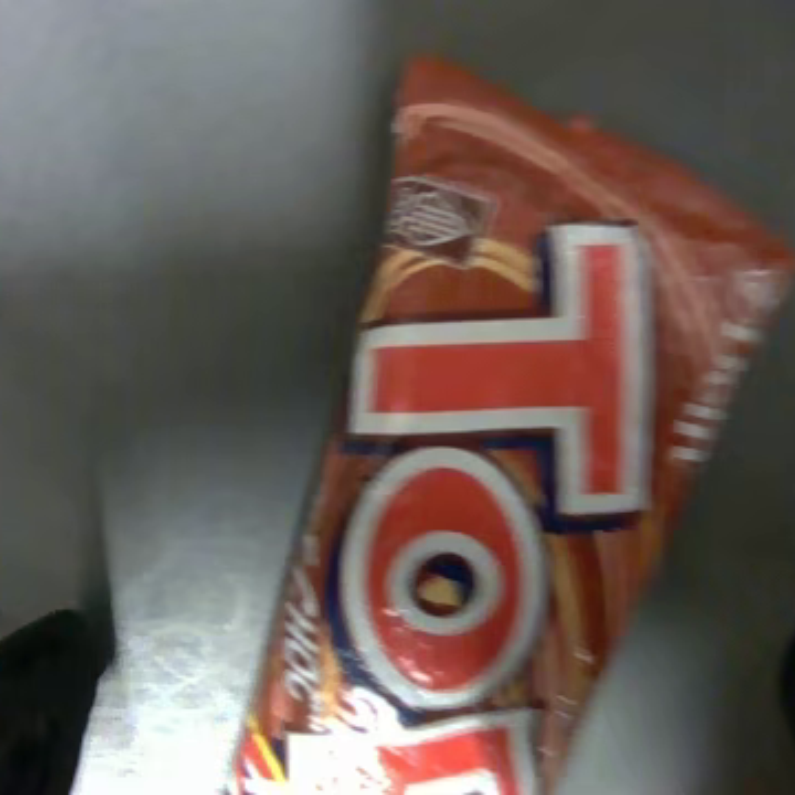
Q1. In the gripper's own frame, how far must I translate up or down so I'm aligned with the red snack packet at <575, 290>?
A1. You'd move 48 mm up.

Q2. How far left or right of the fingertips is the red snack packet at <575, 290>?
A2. Should be 17 mm to the right.

